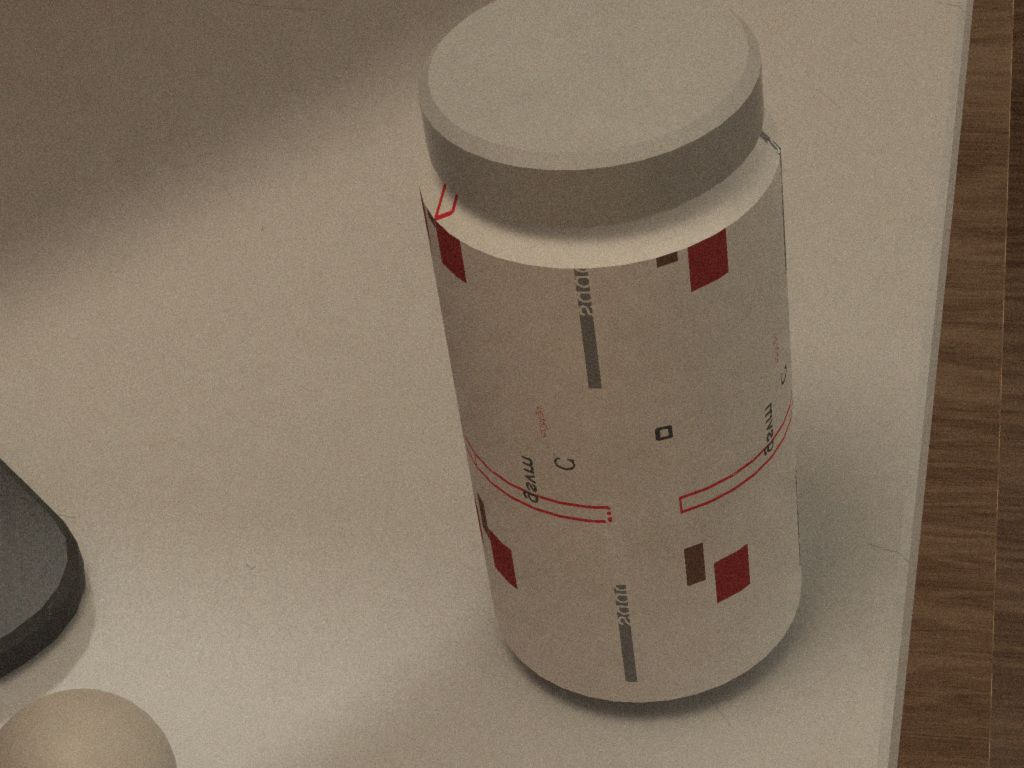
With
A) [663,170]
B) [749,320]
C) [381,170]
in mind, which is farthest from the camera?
[381,170]

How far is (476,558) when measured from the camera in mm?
481

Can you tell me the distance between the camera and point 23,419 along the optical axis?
0.535 meters

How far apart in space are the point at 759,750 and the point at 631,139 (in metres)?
0.135

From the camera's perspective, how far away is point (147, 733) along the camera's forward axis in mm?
415

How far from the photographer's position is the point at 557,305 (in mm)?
374

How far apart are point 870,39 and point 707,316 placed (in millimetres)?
259

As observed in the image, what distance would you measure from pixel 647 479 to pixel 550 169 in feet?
0.221

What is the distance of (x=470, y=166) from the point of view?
1.205 ft

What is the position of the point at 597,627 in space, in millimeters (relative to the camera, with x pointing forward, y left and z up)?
(425, -16, -46)

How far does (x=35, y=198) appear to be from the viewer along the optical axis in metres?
0.606

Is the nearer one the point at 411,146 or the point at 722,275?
the point at 722,275

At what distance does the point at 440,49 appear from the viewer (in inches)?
15.21

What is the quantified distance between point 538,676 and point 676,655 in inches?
1.44

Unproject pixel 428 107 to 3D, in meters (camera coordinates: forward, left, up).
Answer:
(0.375, 0.014, 0.046)

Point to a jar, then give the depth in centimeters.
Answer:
(618, 335), 37.7 centimeters

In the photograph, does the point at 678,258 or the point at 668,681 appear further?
the point at 668,681

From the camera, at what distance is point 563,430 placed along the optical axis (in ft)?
1.290
